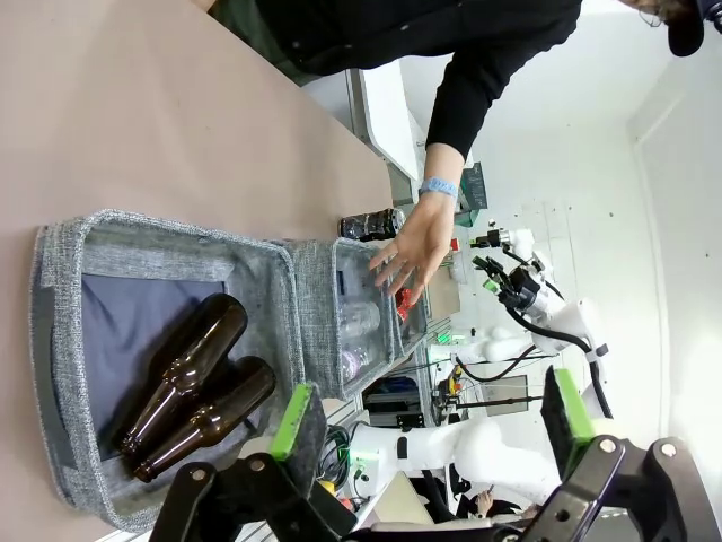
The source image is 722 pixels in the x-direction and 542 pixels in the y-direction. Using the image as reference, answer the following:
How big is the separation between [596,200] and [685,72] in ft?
4.375

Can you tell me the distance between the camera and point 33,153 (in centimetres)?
24.4

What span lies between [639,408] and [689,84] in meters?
2.513

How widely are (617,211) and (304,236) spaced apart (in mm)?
3133

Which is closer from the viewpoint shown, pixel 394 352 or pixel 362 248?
pixel 362 248

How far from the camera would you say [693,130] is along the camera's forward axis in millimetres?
2022

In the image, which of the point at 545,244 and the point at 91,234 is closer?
the point at 91,234

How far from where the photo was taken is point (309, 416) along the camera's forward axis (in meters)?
0.125

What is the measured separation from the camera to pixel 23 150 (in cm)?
23.4

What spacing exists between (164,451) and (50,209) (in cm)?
22.6

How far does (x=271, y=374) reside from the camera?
0.432m

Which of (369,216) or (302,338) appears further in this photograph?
(369,216)

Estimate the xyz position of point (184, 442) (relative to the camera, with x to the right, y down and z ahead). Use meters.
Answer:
(-0.160, 0.149, 0.327)

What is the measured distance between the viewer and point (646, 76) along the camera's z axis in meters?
2.162

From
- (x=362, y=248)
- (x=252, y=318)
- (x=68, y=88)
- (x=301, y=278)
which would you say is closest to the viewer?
(x=68, y=88)

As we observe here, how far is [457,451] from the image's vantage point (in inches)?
35.03

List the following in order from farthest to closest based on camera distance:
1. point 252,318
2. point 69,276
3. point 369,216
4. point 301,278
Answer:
point 369,216
point 301,278
point 252,318
point 69,276

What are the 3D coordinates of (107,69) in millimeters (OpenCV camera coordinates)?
(-252, -207, 315)

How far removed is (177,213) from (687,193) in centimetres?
318.2

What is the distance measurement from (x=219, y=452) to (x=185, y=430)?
0.081 m

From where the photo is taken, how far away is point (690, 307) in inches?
90.36

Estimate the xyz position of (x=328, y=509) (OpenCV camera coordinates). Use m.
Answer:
(-0.054, 0.394, 0.617)

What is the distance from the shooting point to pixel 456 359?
2.051 metres
